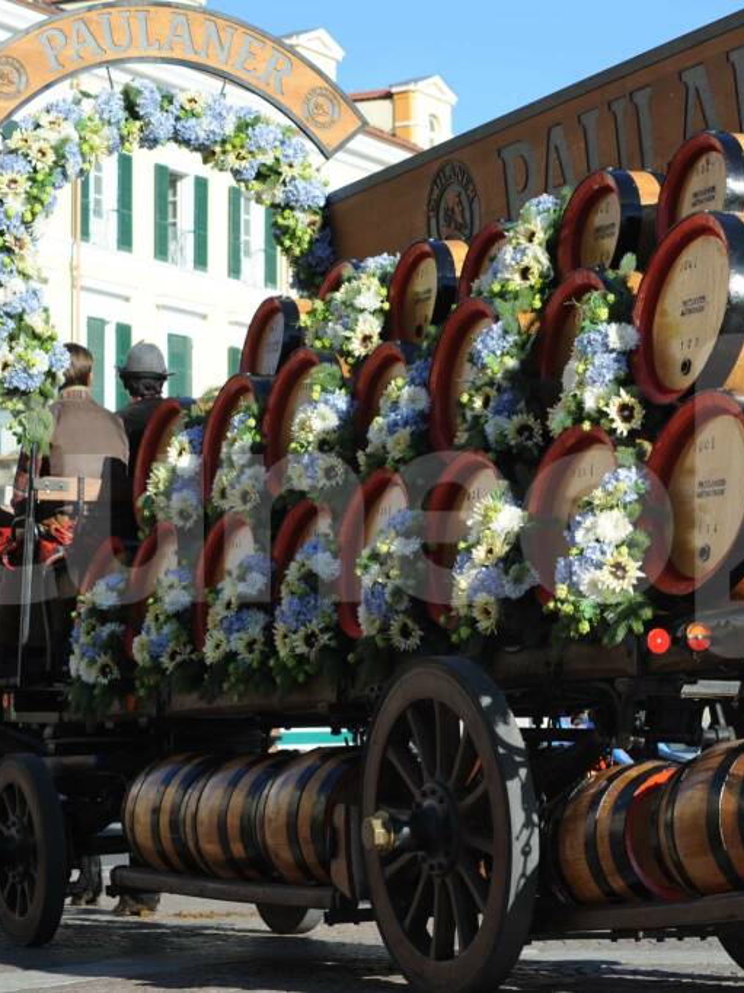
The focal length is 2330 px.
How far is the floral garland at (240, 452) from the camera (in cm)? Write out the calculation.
Edges: (254, 403), (232, 512)
Physical size ~ 38.3 cm
Size in the image = sqrt((254 - 232)**2 + (512 - 403)**2) = 111 px
Distance = focal length * physical size / size in the image = 2330 * 38.3 / 111 = 804.0 cm
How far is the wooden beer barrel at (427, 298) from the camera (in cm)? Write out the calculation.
Edges: (434, 239), (410, 344)
Physical size ~ 36.1 cm
Size in the image = sqrt((434 - 410)**2 + (344 - 239)**2) = 108 px
Distance = focal length * physical size / size in the image = 2330 * 36.1 / 108 = 778.8 cm
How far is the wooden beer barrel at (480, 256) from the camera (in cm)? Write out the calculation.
Edges: (504, 222), (459, 296)
Physical size ~ 27.4 cm
Size in the image = sqrt((504 - 459)**2 + (296 - 222)**2) = 87 px
Distance = focal length * physical size / size in the image = 2330 * 27.4 / 87 = 733.8 cm
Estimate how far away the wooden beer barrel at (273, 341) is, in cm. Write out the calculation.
Edges: (284, 294), (264, 377)
Physical size ~ 31.6 cm
Size in the image = sqrt((284 - 264)**2 + (377 - 294)**2) = 85 px
Distance = focal length * physical size / size in the image = 2330 * 31.6 / 85 = 866.2 cm
